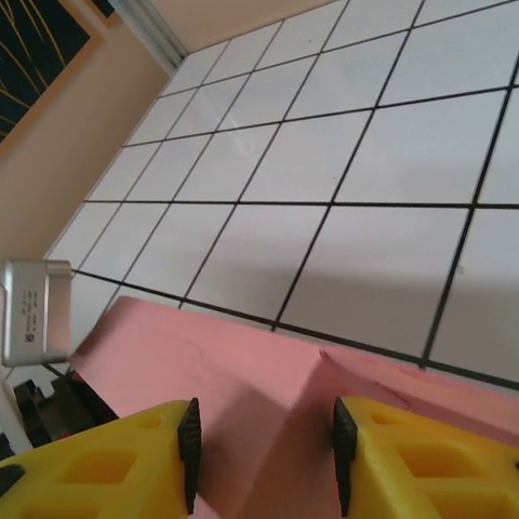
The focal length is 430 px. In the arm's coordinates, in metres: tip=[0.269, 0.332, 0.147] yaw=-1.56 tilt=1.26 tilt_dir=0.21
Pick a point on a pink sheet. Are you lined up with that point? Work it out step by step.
Pink sheet: at (236, 368)
Going straight down, the gripper lands at: (266, 421)
Offset right in the image: about -0.008 m
Offset up in the image: about 0.015 m
Image right, in the arm's axes = (cos(yaw), sin(yaw)) = (cos(-1.56), sin(-1.56)) = (0.011, -1.000)
Image up, in the arm's axes = (-sin(yaw), cos(yaw)) = (1.000, 0.011)
Move = offset right * image right + offset up * image up = -0.008 * (0.011, -1.000) + 0.015 * (1.000, 0.011) = (0.015, 0.008) m
Target = tip + move = (0.269, 0.332) + (0.015, 0.008) = (0.284, 0.340) m
Length of the move = sqrt(0.015^2 + 0.008^2) = 0.017 m
Lined up (within 0.02 m)? 0.017 < 0.02, so yes
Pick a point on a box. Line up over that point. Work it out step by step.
Box: at (328, 363)
Going straight down, the gripper lands at: (266, 421)
Offset right in the image: about 0.016 m
Offset up in the image: about 0.009 m
Image right, in the arm's axes = (cos(yaw), sin(yaw)) = (cos(-1.56), sin(-1.56)) = (0.011, -1.000)
Image up, in the arm's axes = (-sin(yaw), cos(yaw)) = (1.000, 0.011)
Move = offset right * image right + offset up * image up = 0.016 * (0.011, -1.000) + 0.009 * (1.000, 0.011) = (0.009, -0.016) m
Target = tip + move = (0.269, 0.332) + (0.009, -0.016) = (0.278, 0.316) m
Length of the move = sqrt(0.009^2 + (-0.016)^2) = 0.018 m
Lined up already (within 0.02 m)? 0.018 < 0.02, so yes
